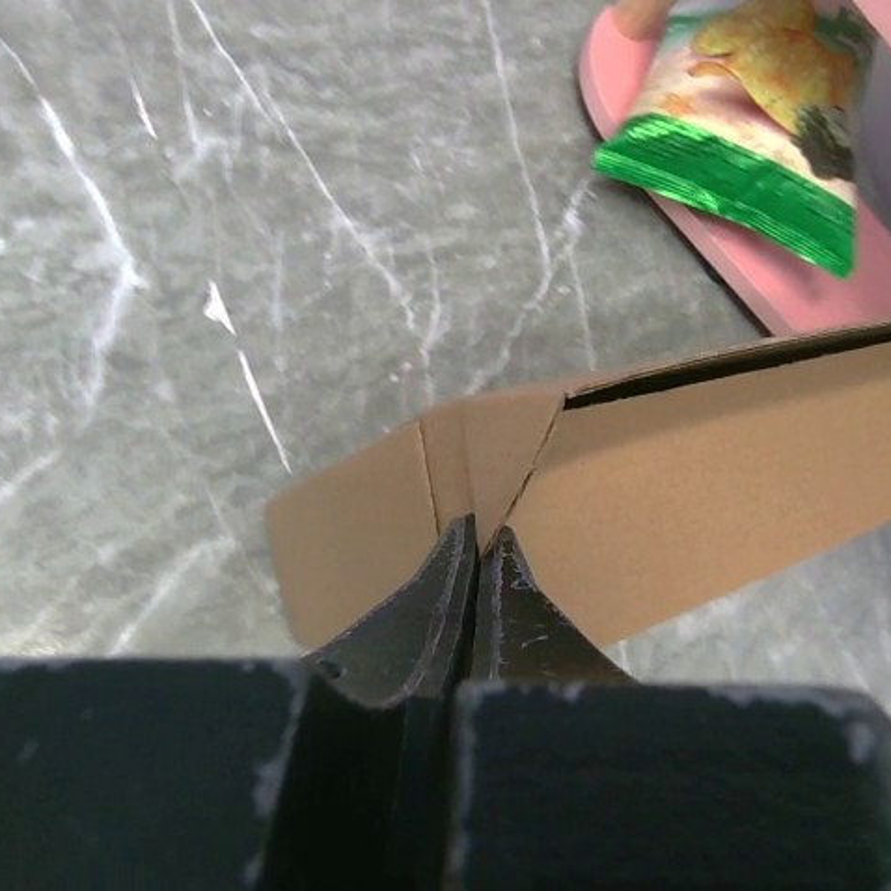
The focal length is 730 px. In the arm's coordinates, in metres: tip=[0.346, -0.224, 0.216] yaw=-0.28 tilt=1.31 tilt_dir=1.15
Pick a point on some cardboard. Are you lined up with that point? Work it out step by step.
Cardboard: pixel (655, 489)
Where the gripper would land if it went straight down: (484, 538)
Offset right in the image: about 0.052 m
Offset up in the image: about 0.023 m
Image right, in the arm's axes = (cos(yaw), sin(yaw)) = (cos(-0.28), sin(-0.28)) = (0.961, -0.276)
Image up, in the arm's axes = (-sin(yaw), cos(yaw)) = (0.276, 0.961)
Move = offset right * image right + offset up * image up = 0.052 * (0.961, -0.276) + 0.023 * (0.276, 0.961) = (0.056, 0.008) m
Goal = tip + move = (0.346, -0.224) + (0.056, 0.008) = (0.402, -0.216) m
Distance to move = sqrt(0.056^2 + 0.008^2) = 0.057 m
Lined up (within 0.02 m)? 0.057 >= 0.02, so no
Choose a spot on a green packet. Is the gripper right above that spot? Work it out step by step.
Green packet: pixel (737, 129)
Where the gripper would land if it went straight down: (484, 538)
Offset right in the image: about 0.203 m
Offset up in the image: about 0.306 m
Image right, in the arm's axes = (cos(yaw), sin(yaw)) = (cos(-0.28), sin(-0.28)) = (0.961, -0.276)
Image up, in the arm's axes = (-sin(yaw), cos(yaw)) = (0.276, 0.961)
Move = offset right * image right + offset up * image up = 0.203 * (0.961, -0.276) + 0.306 * (0.276, 0.961) = (0.280, 0.238) m
Goal = tip + move = (0.346, -0.224) + (0.280, 0.238) = (0.626, 0.014) m
Distance to move = sqrt(0.280^2 + 0.238^2) = 0.367 m
Lined up (within 0.02 m)? 0.367 >= 0.02, so no
